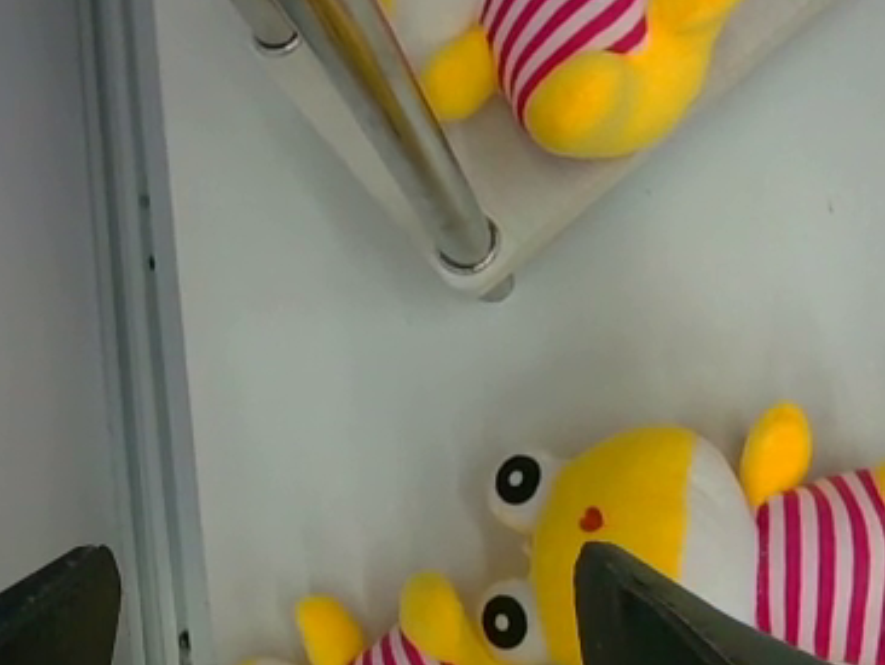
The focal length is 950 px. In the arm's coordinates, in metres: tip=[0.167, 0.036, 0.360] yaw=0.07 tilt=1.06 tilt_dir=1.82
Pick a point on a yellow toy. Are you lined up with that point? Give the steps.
Yellow toy: pixel (842, 567)
Going straight down, the gripper lands at: (550, 592)
Offset right in the picture ≈ 0.116 m
Offset up in the picture ≈ 0.009 m
Picture right, in the arm's axes = (cos(yaw), sin(yaw)) = (cos(0.07), sin(0.07)) = (0.998, 0.070)
Picture up, in the arm's axes = (-sin(yaw), cos(yaw)) = (-0.070, 0.998)
Move = offset right × picture right + offset up × picture up = 0.116 × (0.998, 0.070) + 0.009 × (-0.070, 0.998) = (0.115, 0.017) m
New position = tip + move = (0.167, 0.036) + (0.115, 0.017) = (0.282, 0.053) m
Length of the move = √(0.115² + 0.017²) = 0.116 m
Lined up (within 0.02 m)? 0.116 ≥ 0.02, so no
